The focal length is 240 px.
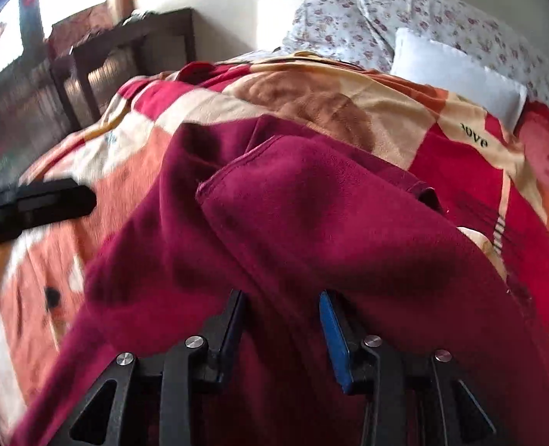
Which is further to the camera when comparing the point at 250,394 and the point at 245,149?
the point at 245,149

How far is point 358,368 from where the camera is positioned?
6.2cm

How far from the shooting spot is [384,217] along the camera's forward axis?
9.5 cm

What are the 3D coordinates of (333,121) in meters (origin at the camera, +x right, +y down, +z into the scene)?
(0.063, -0.108, 0.233)

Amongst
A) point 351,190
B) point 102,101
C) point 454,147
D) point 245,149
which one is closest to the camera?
point 351,190

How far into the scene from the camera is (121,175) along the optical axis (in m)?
0.203

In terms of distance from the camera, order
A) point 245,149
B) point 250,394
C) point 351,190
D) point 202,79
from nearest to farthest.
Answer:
1. point 250,394
2. point 351,190
3. point 245,149
4. point 202,79

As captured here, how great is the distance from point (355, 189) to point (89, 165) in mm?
286

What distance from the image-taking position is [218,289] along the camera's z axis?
0.108 meters

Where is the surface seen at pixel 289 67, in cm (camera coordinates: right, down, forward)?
(1.8, -20.2, 26.1)

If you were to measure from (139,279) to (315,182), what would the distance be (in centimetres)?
10.6

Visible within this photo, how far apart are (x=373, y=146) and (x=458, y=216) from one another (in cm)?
11.4

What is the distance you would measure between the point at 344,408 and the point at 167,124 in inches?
10.62

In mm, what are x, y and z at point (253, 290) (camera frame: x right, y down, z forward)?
(-9, 30, 104)

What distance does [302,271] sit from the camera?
0.101m

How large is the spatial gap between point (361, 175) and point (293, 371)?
0.312 ft

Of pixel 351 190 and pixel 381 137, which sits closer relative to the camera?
pixel 351 190

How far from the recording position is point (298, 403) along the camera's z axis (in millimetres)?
81

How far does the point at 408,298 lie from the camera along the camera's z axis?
0.089 meters

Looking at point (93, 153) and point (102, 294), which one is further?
point (93, 153)

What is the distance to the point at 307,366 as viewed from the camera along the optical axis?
9.0 centimetres

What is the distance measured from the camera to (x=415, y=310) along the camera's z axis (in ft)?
0.284
